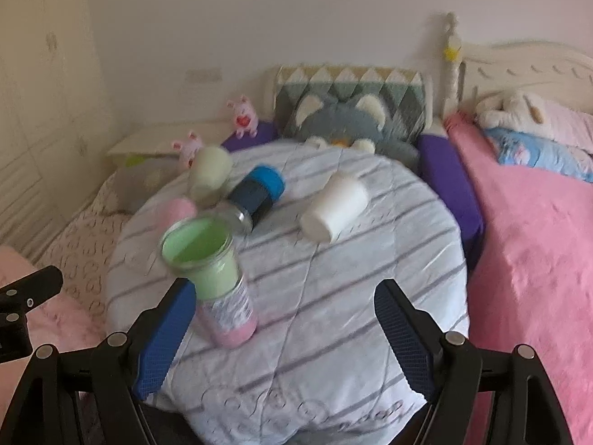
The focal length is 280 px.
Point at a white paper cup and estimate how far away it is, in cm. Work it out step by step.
Location: (334, 208)
Edges: (309, 239), (359, 179)
Size in the image = sqrt((359 - 309)^2 + (239 - 179)^2) = 78 px
True size: about 10.8 cm
Distance = focal length * true size / size in the image = 280 * 10.8 / 78 = 38.8 cm
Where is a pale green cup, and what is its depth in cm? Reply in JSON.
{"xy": [210, 171], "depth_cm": 46.8}
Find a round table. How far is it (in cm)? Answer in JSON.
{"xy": [334, 308], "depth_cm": 29.4}
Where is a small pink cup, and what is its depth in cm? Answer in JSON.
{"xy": [175, 212], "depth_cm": 38.7}
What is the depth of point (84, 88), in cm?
151.6
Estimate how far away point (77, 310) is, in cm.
62.1
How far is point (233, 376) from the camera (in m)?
0.241
